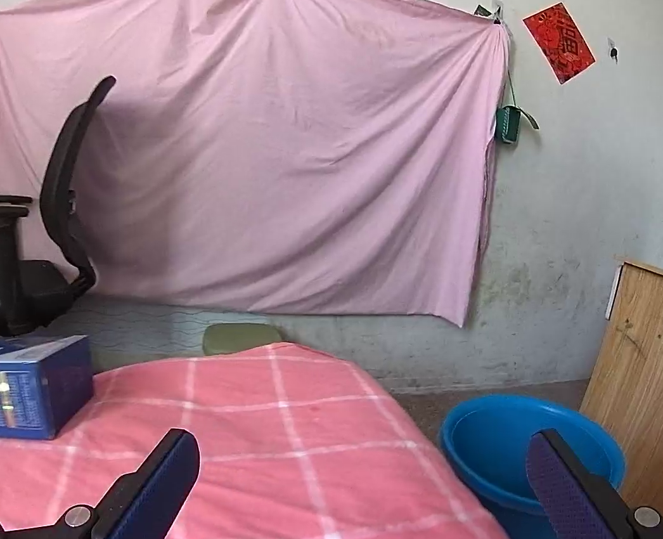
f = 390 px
The z-distance from the camera to the spot at x=615, y=298 is sixty-nine centimetres.
Measured point to point, the spot at x=615, y=298 and the spot at x=358, y=26 are one hundred nine centimetres apart.
Straight-line distance, the spot at x=363, y=323 to the spot at x=402, y=84: eighty-three centimetres.
As the crow flies, the spot at x=647, y=127 to the spot at x=537, y=158 is ninety centimetres.
The spot at x=647, y=127 sits one hundred forty-five centimetres from the camera.
Of the two, the spot at x=537, y=158 and the spot at x=358, y=26, the farther is the spot at x=537, y=158.
The spot at x=363, y=323 has a depth from the camera of one hundred thirty-five centimetres.
From the viewpoint of this photo, the spot at x=334, y=521 is twenty-three centimetres away.
